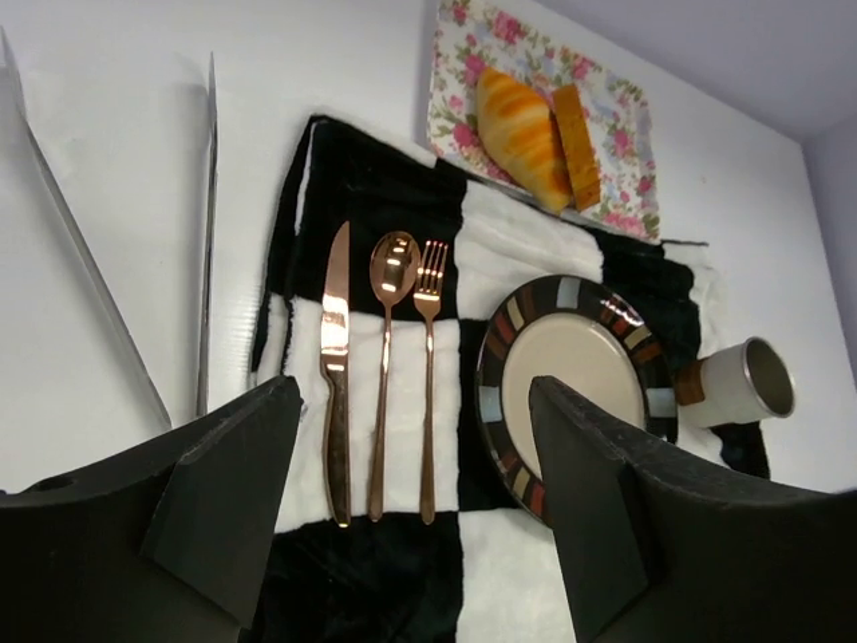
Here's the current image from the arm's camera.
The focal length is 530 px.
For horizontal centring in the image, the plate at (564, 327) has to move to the left.
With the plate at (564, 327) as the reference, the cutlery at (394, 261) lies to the left in the picture.
